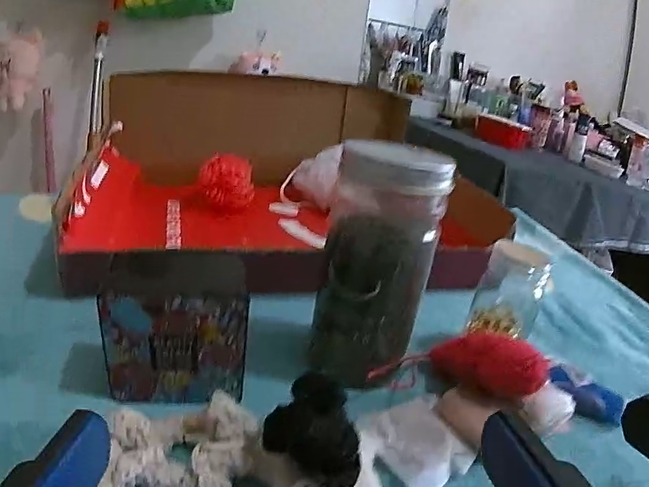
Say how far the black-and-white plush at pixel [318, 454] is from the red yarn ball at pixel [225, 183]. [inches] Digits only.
12.9
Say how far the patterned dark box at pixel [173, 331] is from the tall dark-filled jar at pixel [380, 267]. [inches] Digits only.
3.9
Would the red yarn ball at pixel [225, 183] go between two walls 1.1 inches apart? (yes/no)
no
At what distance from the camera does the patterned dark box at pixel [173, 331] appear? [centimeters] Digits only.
19.5
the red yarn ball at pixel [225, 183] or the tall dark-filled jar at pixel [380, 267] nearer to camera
tall dark-filled jar
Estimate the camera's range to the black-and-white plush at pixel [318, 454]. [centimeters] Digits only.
15.3
